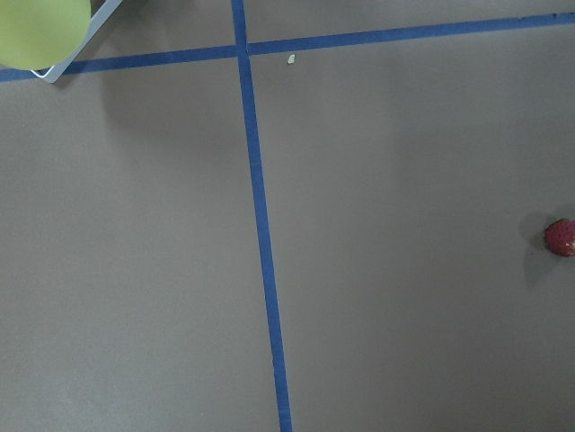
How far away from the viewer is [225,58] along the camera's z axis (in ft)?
1.12

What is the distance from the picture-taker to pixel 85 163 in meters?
0.34

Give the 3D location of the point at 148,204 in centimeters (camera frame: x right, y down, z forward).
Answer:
(-11.4, -1.1, 34.2)

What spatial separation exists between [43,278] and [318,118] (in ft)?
0.85

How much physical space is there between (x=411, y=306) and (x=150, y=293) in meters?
0.22

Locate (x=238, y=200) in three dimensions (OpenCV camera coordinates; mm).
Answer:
(-41, -15, 345)

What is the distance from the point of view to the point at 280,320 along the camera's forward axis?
34.8cm

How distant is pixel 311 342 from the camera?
1.146ft

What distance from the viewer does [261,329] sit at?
0.35m

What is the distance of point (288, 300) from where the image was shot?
34.8cm

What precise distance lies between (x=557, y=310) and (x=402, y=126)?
0.21 meters

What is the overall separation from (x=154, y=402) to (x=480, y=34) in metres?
0.41

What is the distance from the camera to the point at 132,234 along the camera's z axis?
1.122 ft

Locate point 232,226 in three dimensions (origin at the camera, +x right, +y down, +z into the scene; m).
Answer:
(-0.046, 0.006, 0.345)

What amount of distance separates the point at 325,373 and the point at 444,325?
0.11m

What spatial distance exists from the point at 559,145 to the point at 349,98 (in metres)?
0.18

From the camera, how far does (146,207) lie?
1.123 ft

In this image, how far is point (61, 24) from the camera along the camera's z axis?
24.5cm
